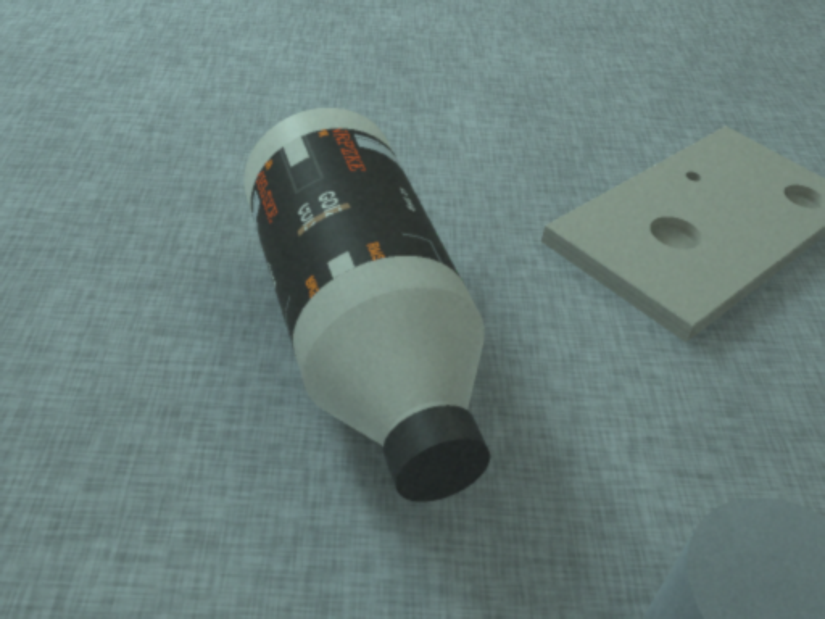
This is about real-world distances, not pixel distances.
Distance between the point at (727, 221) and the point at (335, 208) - 0.20 m
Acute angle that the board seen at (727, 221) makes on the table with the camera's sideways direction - 42°
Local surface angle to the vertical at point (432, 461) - 0°
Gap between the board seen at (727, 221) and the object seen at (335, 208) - 0.07 m
